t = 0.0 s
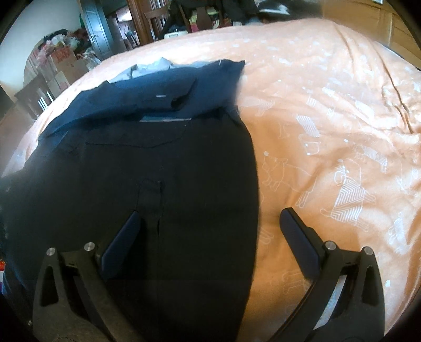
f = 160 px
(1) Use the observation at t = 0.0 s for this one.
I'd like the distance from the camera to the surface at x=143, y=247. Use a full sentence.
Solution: From where the picture was taken, the surface at x=143, y=247 is about 10.9 cm away.
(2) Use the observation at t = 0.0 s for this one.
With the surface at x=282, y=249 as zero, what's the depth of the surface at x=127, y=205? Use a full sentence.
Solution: The distance from the camera to the surface at x=127, y=205 exceeds that to the surface at x=282, y=249 by 3.6 cm.
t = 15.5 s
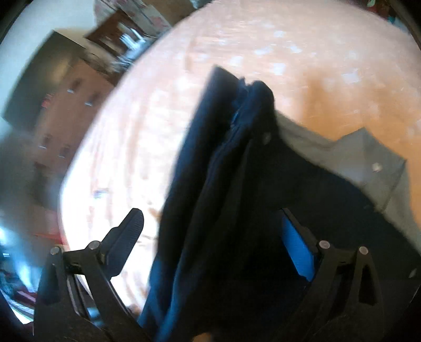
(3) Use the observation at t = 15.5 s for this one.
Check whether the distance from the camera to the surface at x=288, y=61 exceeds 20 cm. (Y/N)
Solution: Y
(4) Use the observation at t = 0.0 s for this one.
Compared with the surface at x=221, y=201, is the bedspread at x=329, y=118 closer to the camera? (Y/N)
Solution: N
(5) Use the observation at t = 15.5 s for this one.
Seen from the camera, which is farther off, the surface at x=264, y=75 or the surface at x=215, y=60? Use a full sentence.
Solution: As for the surface at x=264, y=75 and the surface at x=215, y=60, the farther away is the surface at x=215, y=60.
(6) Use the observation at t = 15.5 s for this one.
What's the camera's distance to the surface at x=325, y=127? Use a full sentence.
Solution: The surface at x=325, y=127 appears at a camera distance of 21.2 cm.
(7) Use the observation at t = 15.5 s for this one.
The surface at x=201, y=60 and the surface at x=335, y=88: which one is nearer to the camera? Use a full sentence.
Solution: Of the surface at x=201, y=60 and the surface at x=335, y=88, the shallower in depth is the surface at x=335, y=88.
